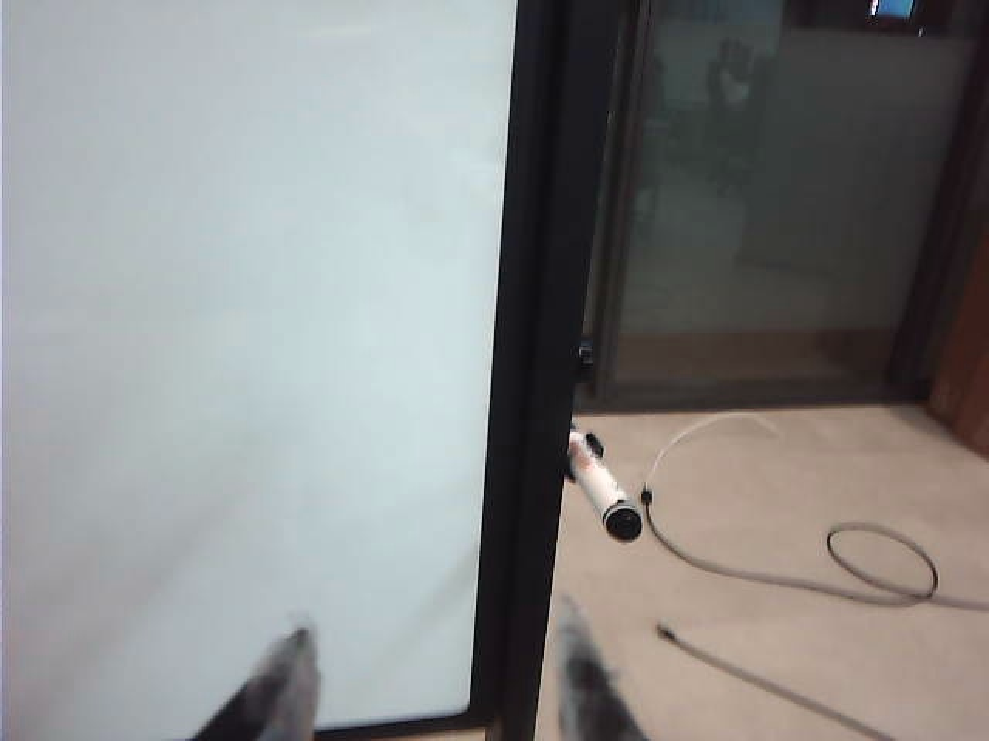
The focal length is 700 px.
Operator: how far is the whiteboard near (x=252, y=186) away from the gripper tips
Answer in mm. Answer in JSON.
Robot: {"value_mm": 219}
